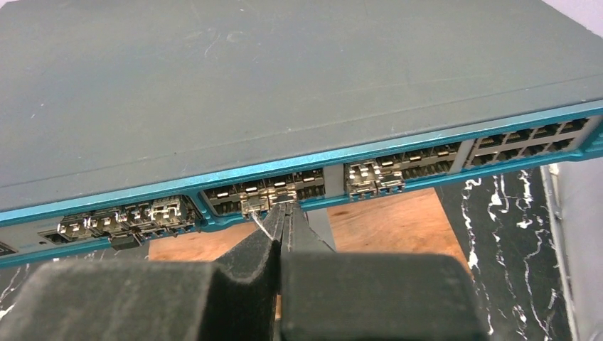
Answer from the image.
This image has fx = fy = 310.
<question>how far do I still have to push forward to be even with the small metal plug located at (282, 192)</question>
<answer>1.0cm</answer>
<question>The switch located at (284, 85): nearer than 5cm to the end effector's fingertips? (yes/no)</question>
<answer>no</answer>
